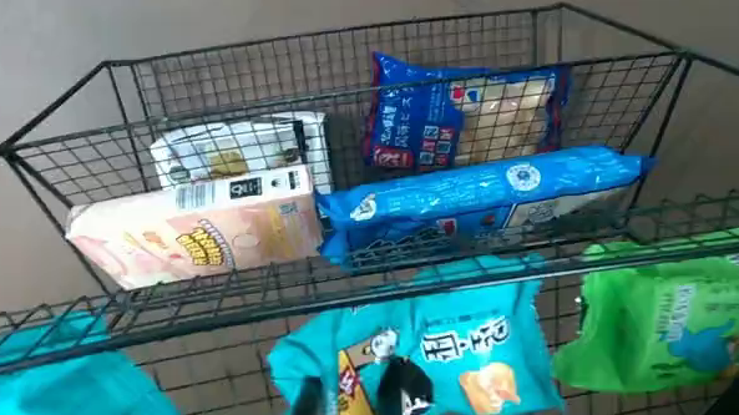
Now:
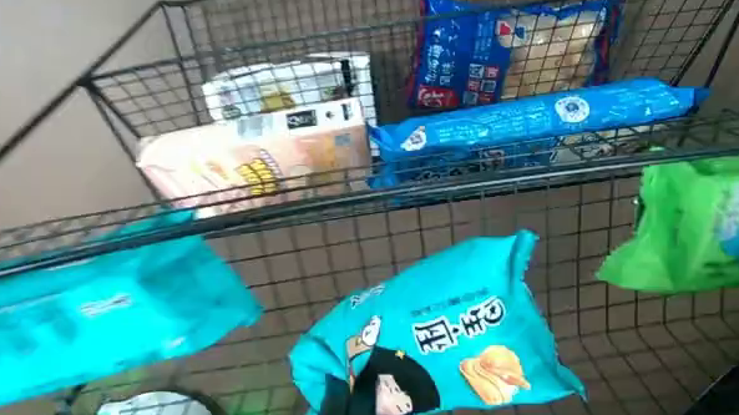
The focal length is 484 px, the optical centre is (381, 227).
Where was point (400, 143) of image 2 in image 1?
[350, 213]
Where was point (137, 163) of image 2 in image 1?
[66, 234]
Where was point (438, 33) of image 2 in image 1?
[391, 95]
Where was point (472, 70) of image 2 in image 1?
[427, 131]
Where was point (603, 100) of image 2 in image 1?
[554, 167]
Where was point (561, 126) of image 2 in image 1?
[513, 194]
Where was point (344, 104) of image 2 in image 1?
[291, 171]
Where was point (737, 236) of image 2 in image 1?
[683, 337]
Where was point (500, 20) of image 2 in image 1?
[453, 84]
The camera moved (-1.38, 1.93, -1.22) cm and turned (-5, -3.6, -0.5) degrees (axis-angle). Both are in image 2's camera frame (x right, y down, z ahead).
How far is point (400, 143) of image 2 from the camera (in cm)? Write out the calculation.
Same point in image 1: (350, 213)
Lens distortion: small
Without the rotation = (350, 213) rotated by (5, 3.6, 0.5) degrees = (381, 170)
Disparity in y = 170 - 143 = 27 px
Pixels from centre = 170 - 227 = -57 px
Depth = (focal length * move down - pixels from centre * move ahead) / disparity = (484 * 1.93 - (-57) * (-1.22)) / 27 = (934.12 - 69.54) / 27 = 864.58 / 27 = 32.0 cm
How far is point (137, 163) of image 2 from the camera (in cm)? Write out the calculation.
Same point in image 1: (66, 234)
Lens distortion: small
Without the rotation = (66, 234) rotated by (5, 3.6, 0.5) degrees = (107, 190)
Disparity in x = 107 - 137 = -30 px
Pixels from centre = 107 - 381 = -274 px
Depth = (focal length * move right - pixels from centre * move ahead) / disparity = (484 * (-1.38) - (-274) * (-1.22)) / (-30) = (-667.92 - 334.28) / (-30) = -1002.2 / (-30) = 33.4 cm
